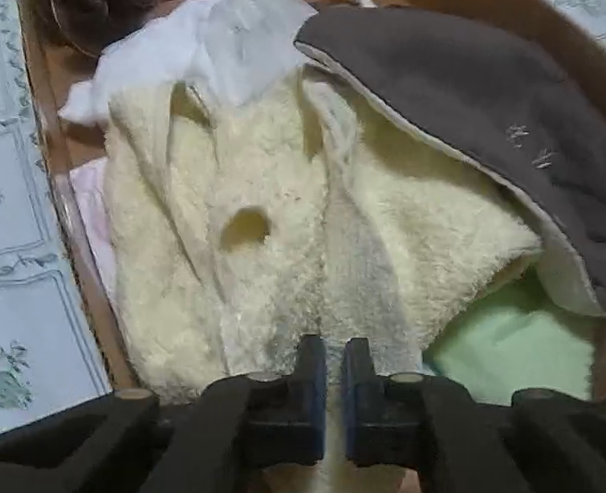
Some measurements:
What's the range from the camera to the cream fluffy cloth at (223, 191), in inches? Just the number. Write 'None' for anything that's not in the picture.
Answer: 6.5
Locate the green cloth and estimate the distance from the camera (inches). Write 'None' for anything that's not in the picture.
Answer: (513, 346), 7.1 inches
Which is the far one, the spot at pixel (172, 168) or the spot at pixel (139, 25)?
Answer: spot at pixel (139, 25)
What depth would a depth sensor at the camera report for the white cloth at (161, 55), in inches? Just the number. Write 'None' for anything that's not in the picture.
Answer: 9.7
